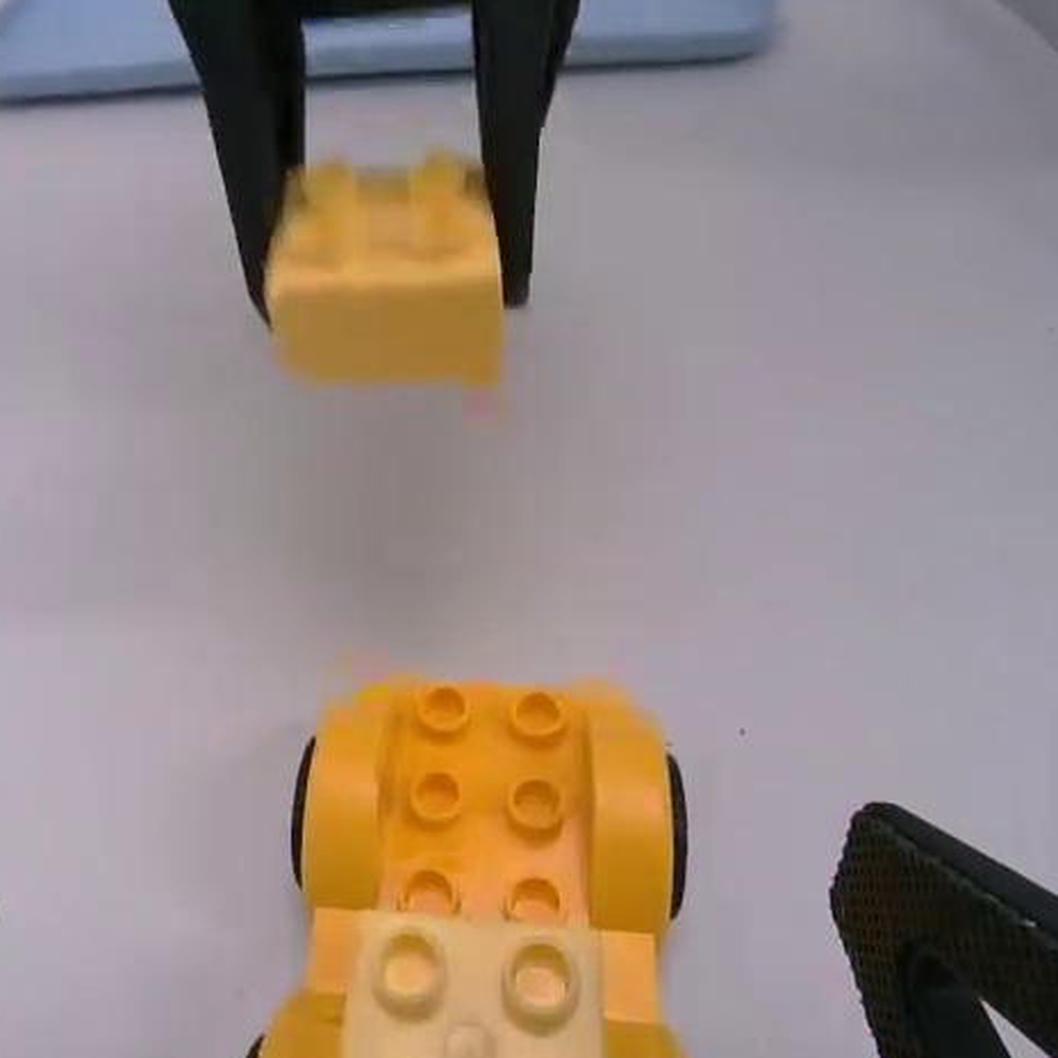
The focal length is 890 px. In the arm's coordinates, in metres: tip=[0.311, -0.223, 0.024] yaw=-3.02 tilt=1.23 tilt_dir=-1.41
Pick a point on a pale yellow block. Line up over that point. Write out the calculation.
Pale yellow block: pixel (474, 1009)
Spot straight below the gripper: (438, 944)
Offset right in the picture ≈ 0.004 m
Offset up in the picture ≈ -0.008 m
Picture right, in the arm's axes = (cos(yaw), sin(yaw)) = (cos(-3.02), sin(-3.02)) = (-0.993, -0.121)
Picture up, in the arm's axes = (-sin(yaw), cos(yaw)) = (0.121, -0.993)
Move = offset right × picture right + offset up × picture up = 0.004 × (-0.993, -0.121) + (-0.008) × (0.121, -0.993) = (-0.005, 0.007) m
Target = tip + move = (0.311, -0.223) + (-0.005, 0.007) = (0.306, -0.216) m
Distance to move = √((-0.005)² + 0.007²) = 0.009 m
Already lined up (within 0.02 m)? 0.009 < 0.02, so yes
